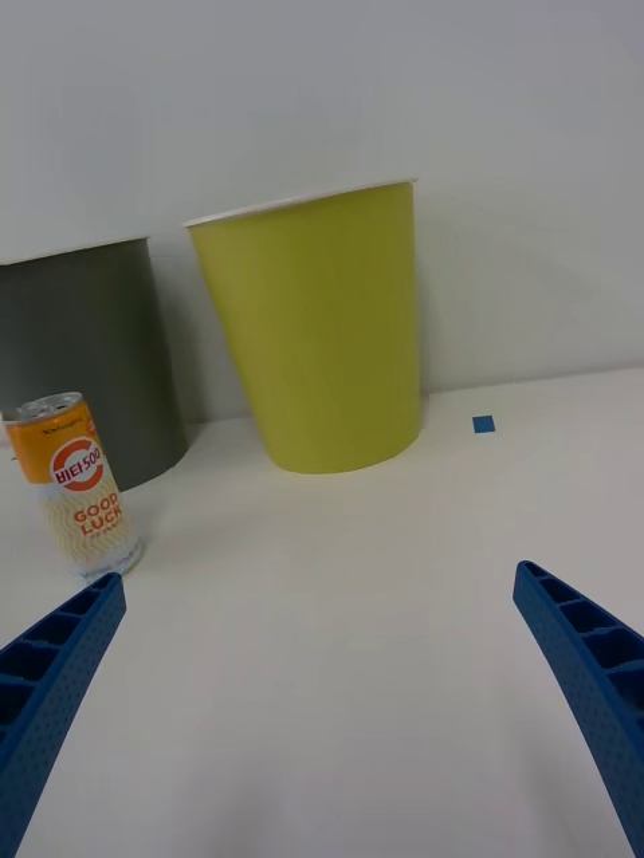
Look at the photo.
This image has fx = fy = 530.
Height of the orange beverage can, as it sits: 5.3 inches
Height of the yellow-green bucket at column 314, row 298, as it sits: 8.9 inches
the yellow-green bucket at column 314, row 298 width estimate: 6.5 inches
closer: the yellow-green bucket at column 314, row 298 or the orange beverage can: the orange beverage can
